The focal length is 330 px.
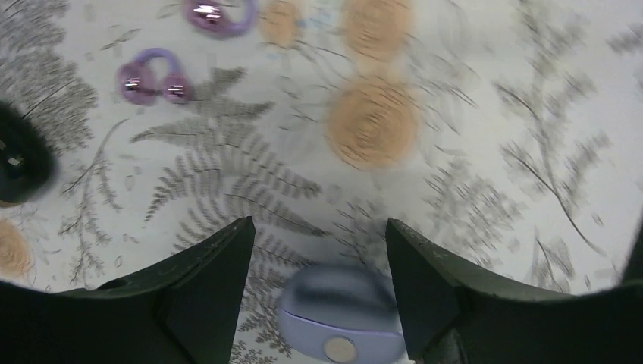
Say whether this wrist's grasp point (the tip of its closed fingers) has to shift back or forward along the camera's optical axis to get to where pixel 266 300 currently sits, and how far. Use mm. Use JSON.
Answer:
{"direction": "forward", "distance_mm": 29}

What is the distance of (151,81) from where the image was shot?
153 millimetres

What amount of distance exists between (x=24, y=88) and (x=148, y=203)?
0.281 ft

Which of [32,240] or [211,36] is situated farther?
[32,240]

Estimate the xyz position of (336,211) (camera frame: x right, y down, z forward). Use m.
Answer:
(0.006, 0.013, 0.156)

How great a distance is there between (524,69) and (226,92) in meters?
0.12

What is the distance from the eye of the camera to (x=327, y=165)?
15.0cm

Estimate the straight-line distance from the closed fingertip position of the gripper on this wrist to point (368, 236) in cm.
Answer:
2.6

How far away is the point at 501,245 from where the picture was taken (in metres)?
0.15

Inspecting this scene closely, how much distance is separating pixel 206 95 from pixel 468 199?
0.13 m

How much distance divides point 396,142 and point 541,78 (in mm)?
60

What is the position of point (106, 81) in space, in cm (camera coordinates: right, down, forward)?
(-10.6, -5.1, 15.8)

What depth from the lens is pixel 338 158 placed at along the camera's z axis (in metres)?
0.15

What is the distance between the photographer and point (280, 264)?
170 millimetres

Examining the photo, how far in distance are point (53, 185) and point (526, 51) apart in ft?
0.80

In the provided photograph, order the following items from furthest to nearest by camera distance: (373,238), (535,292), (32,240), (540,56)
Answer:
(32,240) > (373,238) > (540,56) > (535,292)

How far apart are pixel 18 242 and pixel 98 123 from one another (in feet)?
0.34

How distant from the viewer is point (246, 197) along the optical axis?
0.533ft

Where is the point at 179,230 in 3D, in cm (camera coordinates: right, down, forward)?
(-7.7, 2.4, 17.5)

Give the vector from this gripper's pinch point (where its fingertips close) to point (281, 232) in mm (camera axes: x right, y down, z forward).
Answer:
(-19, 5, 15)

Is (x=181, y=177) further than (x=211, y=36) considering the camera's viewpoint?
Yes

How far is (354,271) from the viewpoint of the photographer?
0.505 ft

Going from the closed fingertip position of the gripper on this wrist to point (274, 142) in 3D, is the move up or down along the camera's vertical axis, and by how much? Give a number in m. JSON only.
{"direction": "up", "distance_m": 0.039}

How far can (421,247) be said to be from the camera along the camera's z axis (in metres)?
0.11

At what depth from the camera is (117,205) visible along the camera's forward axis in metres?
0.18

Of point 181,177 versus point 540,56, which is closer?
point 540,56

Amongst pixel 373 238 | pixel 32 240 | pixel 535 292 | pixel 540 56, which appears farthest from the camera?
pixel 32 240
